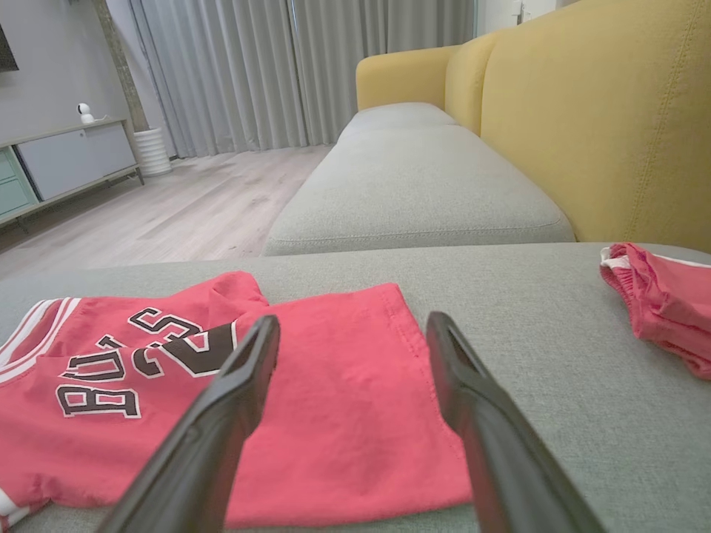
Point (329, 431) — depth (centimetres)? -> 20.6 centimetres
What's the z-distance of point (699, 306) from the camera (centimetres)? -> 22.4 centimetres
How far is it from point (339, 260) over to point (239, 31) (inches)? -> 147.3 inches
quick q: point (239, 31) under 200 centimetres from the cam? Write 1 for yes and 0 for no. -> 0
